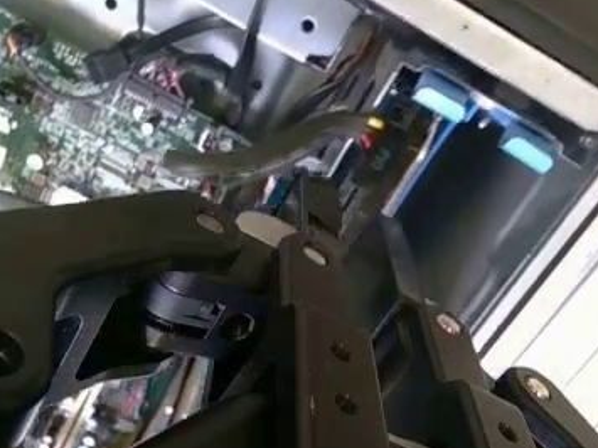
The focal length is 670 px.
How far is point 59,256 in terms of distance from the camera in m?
0.084

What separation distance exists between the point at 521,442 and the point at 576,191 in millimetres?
139

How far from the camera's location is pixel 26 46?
32.5 cm

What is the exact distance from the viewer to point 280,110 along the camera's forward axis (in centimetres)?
35.3

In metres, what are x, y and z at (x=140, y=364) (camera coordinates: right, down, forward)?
(-0.024, 0.022, 0.103)

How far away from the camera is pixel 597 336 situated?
1.342 ft

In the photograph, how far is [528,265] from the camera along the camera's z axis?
0.214 metres

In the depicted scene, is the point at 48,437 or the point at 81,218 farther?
the point at 48,437

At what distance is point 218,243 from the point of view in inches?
4.12

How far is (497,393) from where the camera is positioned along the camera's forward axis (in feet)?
0.365

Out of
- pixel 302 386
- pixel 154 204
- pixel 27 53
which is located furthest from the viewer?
pixel 27 53

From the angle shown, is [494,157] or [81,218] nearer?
[81,218]

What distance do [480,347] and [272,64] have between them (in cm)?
18.8

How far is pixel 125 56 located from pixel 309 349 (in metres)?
0.258

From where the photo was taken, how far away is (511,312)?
21.6 cm

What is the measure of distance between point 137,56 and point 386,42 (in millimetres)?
131

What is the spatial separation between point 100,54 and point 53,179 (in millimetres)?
86

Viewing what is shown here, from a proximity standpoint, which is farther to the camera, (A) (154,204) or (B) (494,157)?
(B) (494,157)

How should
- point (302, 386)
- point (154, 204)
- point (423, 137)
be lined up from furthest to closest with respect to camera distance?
point (423, 137) > point (154, 204) > point (302, 386)

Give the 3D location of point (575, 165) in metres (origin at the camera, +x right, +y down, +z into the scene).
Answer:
(0.087, -0.018, 0.208)

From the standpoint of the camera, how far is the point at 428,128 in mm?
211

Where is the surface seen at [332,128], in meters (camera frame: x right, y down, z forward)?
(0.010, -0.028, 0.197)

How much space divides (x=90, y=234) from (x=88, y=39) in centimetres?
28.1
